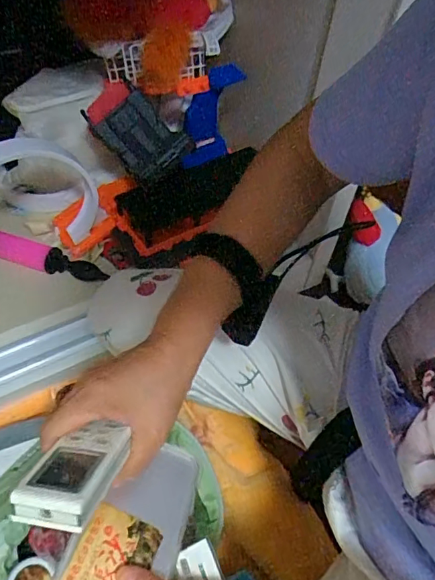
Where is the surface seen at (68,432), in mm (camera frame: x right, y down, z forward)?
(-105, 99, 329)

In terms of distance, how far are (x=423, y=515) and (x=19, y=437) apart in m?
0.52

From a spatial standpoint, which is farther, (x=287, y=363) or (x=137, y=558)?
(x=287, y=363)

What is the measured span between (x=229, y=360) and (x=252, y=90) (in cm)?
53.5

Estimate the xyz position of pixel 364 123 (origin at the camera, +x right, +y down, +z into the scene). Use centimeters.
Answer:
(10.8, -12.3, 33.6)

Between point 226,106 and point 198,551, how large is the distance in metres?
0.71

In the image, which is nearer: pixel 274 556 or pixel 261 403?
pixel 261 403

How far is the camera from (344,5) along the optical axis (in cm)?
59.2

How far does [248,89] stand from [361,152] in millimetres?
531

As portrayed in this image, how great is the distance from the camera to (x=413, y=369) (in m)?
0.27

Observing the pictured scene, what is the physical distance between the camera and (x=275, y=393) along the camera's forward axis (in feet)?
1.67

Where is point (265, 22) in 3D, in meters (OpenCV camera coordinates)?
(0.077, -0.431, 0.721)

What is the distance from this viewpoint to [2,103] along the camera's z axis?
2.842ft

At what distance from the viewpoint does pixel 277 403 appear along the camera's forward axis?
0.51 m

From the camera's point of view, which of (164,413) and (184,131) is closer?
(164,413)

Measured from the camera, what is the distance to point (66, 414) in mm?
327

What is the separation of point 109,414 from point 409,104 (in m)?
0.31

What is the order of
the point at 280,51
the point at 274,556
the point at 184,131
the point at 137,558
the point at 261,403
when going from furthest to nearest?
the point at 184,131
the point at 280,51
the point at 274,556
the point at 261,403
the point at 137,558

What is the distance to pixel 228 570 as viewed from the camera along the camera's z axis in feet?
1.85

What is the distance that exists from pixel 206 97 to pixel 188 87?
3.8cm

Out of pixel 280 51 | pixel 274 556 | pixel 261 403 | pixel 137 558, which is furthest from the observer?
pixel 280 51

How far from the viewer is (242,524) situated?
0.60 meters

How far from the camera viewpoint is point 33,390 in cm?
69.5
